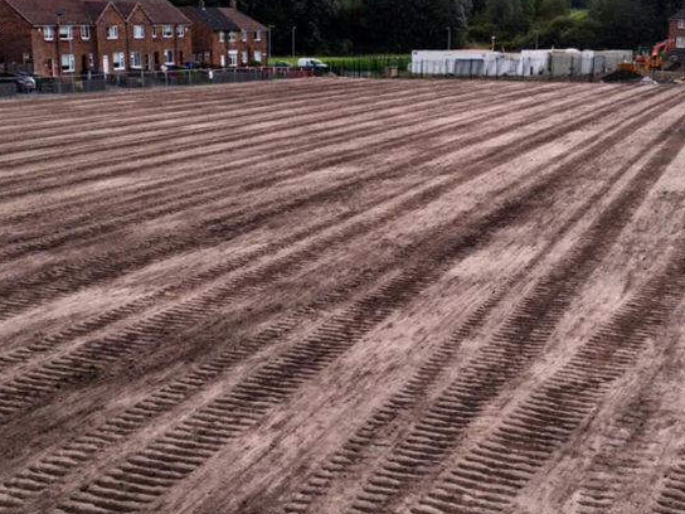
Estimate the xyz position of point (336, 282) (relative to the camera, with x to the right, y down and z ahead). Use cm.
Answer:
(-8, 37, 1378)

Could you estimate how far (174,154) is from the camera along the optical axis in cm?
2684

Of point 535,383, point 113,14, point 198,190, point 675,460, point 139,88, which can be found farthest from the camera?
point 113,14

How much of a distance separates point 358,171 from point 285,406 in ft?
49.2

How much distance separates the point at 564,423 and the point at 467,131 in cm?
2468

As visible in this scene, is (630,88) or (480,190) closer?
(480,190)

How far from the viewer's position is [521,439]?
863 cm

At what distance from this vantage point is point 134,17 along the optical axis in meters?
80.1

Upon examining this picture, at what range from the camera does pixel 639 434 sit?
28.5ft

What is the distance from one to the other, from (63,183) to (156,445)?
14.7m

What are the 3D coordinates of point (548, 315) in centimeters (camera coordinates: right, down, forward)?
(264, 75, 1219)

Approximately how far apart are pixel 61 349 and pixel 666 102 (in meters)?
40.7

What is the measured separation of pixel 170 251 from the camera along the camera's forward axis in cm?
1557

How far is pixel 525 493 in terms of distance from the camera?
7.66 meters

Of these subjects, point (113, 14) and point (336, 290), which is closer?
point (336, 290)

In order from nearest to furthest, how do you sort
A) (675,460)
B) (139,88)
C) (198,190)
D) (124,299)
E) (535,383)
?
(675,460) → (535,383) → (124,299) → (198,190) → (139,88)

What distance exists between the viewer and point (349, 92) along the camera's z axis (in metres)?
53.3

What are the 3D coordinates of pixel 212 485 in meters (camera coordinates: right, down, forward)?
(-1.06, 1.86, 7.81)

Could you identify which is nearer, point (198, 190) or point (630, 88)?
point (198, 190)

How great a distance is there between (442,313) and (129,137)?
809 inches

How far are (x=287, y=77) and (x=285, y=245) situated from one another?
52520mm

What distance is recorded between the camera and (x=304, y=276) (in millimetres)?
14104

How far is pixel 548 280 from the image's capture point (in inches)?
546
